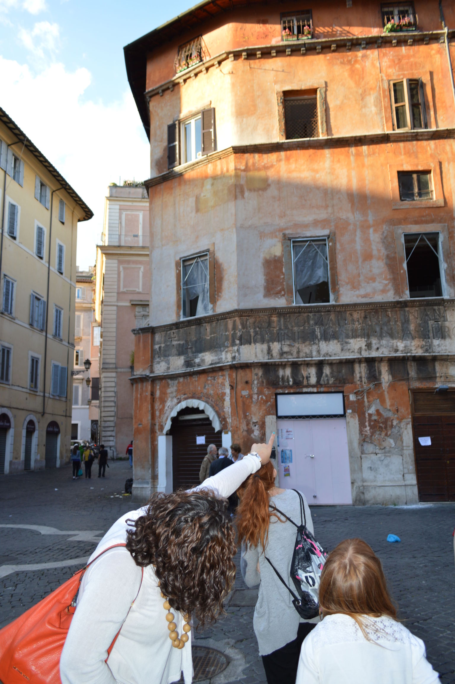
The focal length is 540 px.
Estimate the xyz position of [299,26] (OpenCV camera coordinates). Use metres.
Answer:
(2.07, -9.05, 15.38)

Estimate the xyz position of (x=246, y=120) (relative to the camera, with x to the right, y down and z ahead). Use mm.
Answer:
(538, -6241, 15086)

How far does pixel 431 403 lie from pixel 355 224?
4.98m

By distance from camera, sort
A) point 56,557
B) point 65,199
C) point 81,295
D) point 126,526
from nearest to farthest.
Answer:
point 126,526 → point 56,557 → point 65,199 → point 81,295

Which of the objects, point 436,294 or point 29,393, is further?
point 29,393

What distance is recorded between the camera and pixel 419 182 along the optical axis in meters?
14.4

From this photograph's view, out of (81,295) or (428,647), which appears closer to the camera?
(428,647)

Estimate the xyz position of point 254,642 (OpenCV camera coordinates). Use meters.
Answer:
(0.25, 2.72, 4.85)

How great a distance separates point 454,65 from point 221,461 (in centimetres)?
1261

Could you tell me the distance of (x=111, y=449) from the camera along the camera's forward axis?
36125 millimetres

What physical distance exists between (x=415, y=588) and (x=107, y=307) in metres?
34.3

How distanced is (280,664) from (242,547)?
0.66 metres

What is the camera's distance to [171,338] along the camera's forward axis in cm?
1522

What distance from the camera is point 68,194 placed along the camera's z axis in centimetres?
3353

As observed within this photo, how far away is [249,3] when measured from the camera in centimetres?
1530

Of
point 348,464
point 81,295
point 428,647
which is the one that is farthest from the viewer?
point 81,295

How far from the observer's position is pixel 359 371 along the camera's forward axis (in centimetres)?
1319

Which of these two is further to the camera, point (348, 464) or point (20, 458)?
point (20, 458)

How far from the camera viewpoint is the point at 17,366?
27.2m

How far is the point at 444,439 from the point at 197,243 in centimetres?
834

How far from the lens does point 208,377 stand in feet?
46.2

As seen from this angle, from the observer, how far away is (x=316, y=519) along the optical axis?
11.0 metres

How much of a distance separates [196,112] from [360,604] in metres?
16.2
